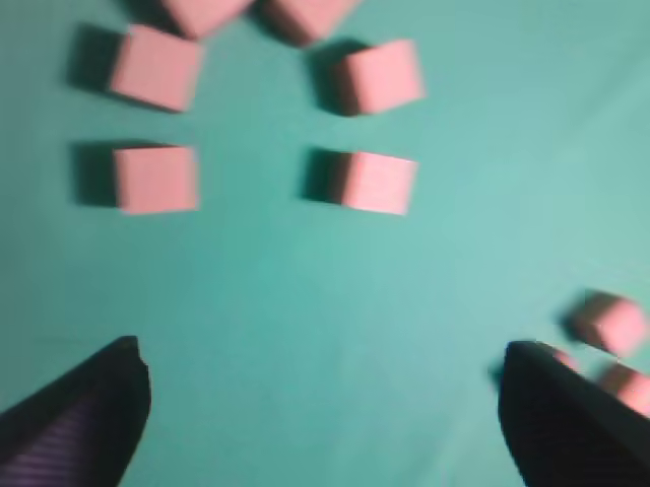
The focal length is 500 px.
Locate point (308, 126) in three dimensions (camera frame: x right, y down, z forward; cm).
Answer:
(-1.1, -5.7, 28.5)

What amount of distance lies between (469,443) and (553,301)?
12.0cm

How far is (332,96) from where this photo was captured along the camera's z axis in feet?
0.942

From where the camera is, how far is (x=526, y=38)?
328 millimetres

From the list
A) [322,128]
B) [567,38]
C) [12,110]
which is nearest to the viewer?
[12,110]

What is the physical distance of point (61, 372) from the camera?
0.866 ft

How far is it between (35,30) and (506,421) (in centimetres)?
25.4

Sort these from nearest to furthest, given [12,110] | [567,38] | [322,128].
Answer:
[12,110]
[322,128]
[567,38]

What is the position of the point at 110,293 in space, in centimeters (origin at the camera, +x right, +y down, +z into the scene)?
(-11.5, 3.6, 26.6)

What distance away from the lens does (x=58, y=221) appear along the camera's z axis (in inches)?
9.92

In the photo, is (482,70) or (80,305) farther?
(482,70)

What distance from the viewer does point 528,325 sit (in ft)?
1.193

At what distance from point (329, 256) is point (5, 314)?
172 mm

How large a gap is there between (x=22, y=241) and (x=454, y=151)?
0.818 ft

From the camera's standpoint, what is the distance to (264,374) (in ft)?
0.994

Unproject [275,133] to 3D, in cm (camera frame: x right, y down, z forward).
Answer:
(-2.9, -5.2, 28.0)

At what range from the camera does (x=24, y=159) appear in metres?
0.243

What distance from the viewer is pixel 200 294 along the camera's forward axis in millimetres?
281

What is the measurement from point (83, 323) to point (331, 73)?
19.1 cm

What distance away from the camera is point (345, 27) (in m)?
0.283

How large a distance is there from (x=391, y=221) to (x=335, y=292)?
5.7 cm

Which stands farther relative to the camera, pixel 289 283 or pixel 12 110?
pixel 289 283
